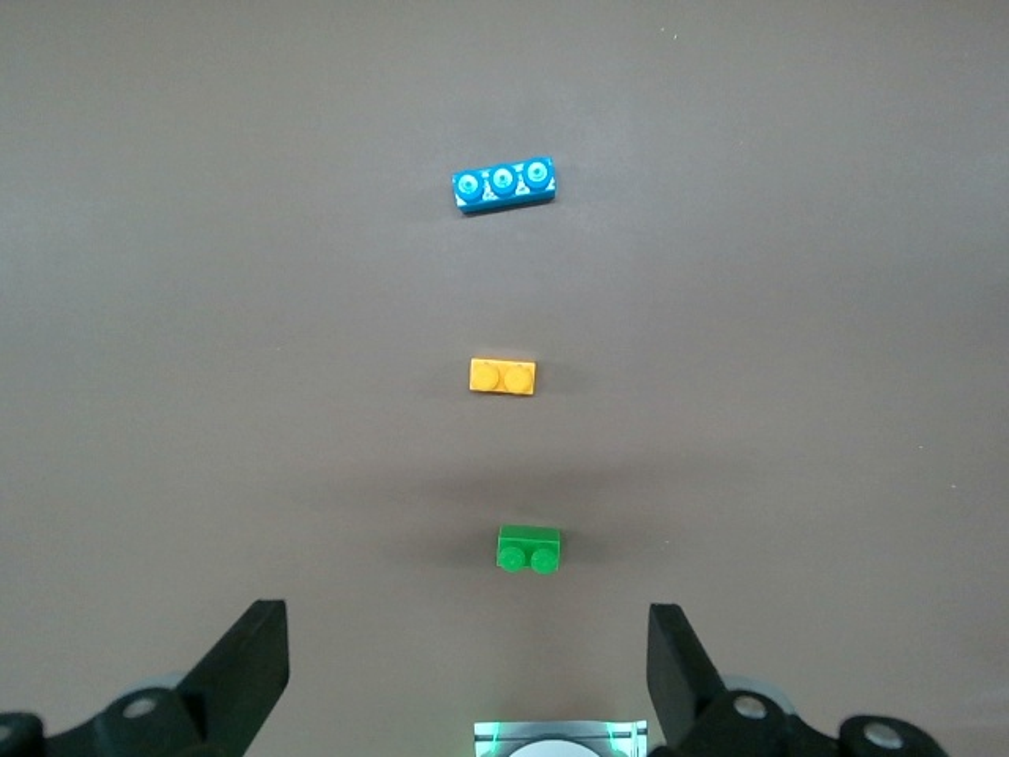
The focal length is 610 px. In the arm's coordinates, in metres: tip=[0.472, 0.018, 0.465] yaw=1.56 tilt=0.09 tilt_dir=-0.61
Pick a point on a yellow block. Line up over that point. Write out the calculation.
Yellow block: at (506, 377)
Going straight down, the gripper lands at: (522, 375)
Offset right in the picture ≈ -0.015 m
Offset up in the picture ≈ -0.002 m
Picture right, in the arm's axes = (cos(yaw), sin(yaw)) = (cos(1.56), sin(1.56)) = (0.011, 1.000)
Picture up, in the arm's axes = (-sin(yaw), cos(yaw)) = (-1.000, 0.011)
Move = offset right * picture right + offset up * picture up = -0.015 * (0.011, 1.000) + (-0.002) * (-1.000, 0.011) = (0.002, -0.015) m
New position = tip + move = (0.472, 0.018) + (0.002, -0.015) = (0.474, 0.003) m
Length of the move = sqrt(0.002^2 + (-0.015)^2) = 0.015 m
Already lined up (within 0.02 m)? 0.015 < 0.02, so yes
